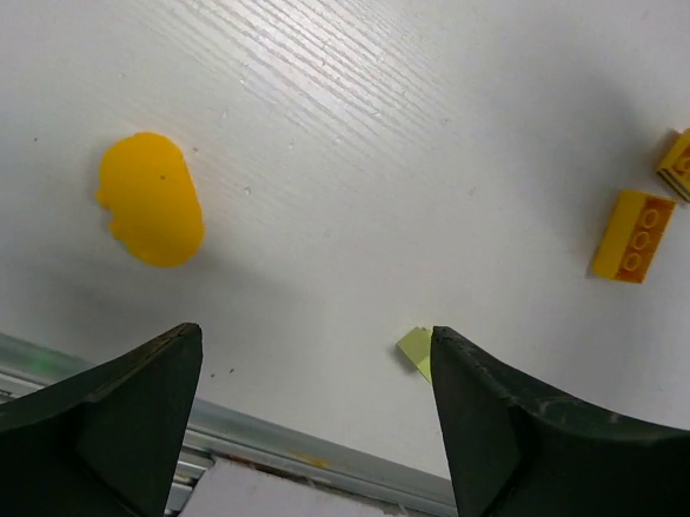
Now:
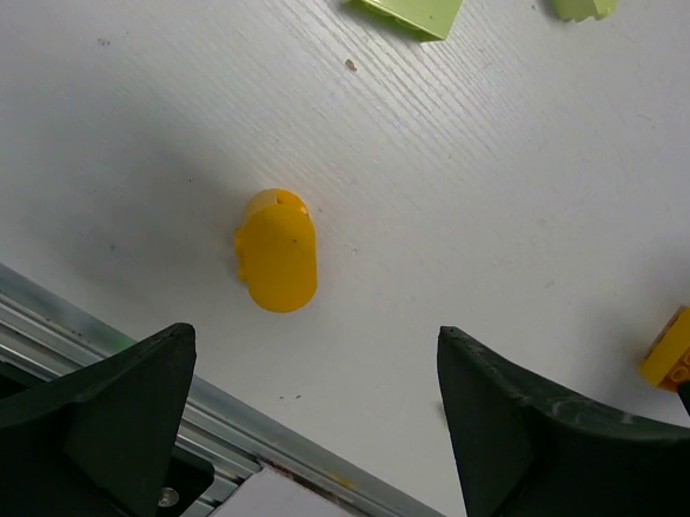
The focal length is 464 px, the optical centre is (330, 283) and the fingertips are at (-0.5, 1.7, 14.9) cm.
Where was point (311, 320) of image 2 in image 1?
[211, 272]
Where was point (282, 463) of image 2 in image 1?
[240, 454]
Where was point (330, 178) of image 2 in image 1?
[196, 109]
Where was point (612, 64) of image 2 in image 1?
out of view
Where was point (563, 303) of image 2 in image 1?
[493, 210]
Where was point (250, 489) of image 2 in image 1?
[206, 489]
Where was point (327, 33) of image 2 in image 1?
out of view
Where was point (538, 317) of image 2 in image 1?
[472, 231]
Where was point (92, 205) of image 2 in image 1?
out of view
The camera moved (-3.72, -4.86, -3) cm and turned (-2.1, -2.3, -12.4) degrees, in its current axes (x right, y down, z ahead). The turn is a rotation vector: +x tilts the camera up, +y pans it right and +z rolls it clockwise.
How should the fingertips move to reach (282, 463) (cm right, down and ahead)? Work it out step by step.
Same point in image 1: (240, 454)
Lens distortion: small
Corrected for the turn = (240, 454) rotated by (2.1, 2.3, 12.4) degrees = (228, 413)
Disparity in x = 228 - 282 = -54 px
Pixels from centre = 228 - 330 = -102 px
Depth = (focal length × move right - pixels from centre × move ahead) / disparity = (464 × (-3.72) - (-102) × (-3)) / (-54) = (-1726.08 - 306) / (-54) = -2032.08 / (-54) = 37.6 cm
Right of the camera = (x - centre x) × depth / focal length = (282 - 330) × 37.6 / 464 = -3.9 cm
Down from the camera = (y - centre y) × depth / focal length = (463 - 283) × 37.6 / 464 = 14.6 cm
From the fingertips = (right, down, depth) - fingertips = (-3.9, 14.6, 37.6) - (-0.5, 1.7, 14.9) = (-3.4, 12.9, 22.7) cm
Is that point where the fingertips would close? no
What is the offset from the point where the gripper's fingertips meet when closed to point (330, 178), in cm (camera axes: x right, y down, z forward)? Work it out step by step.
Same point in image 1: (196, 109)
Lens distortion: small
Corrected for the turn = (196, 109) rotated by (2.1, 2.3, 12.4) degrees = (256, 68)
Disparity in y = 68 - 178 = -110 px
Pixels from centre = 68 - 283 = -215 px
Depth = (focal length × move down - pixels from centre × move ahead) / disparity = (464 × (-4.86) - (-215) × (-3)) / (-110) = (-2255.04 - 645) / (-110) = -2900.04 / (-110) = 26.4 cm
Right of the camera = (x - centre x) × depth / focal length = (330 - 330) × 26.4 / 464 = 0.0 cm
Down from the camera = (y - centre y) × depth / focal length = (178 - 283) × 26.4 / 464 = -6.0 cm
From the fingertips = (right, down, depth) - fingertips = (0.0, -6.0, 26.4) - (-0.5, 1.7, 14.9) = (0.5, -7.7, 11.5) cm
Is that point where the fingertips would close? no
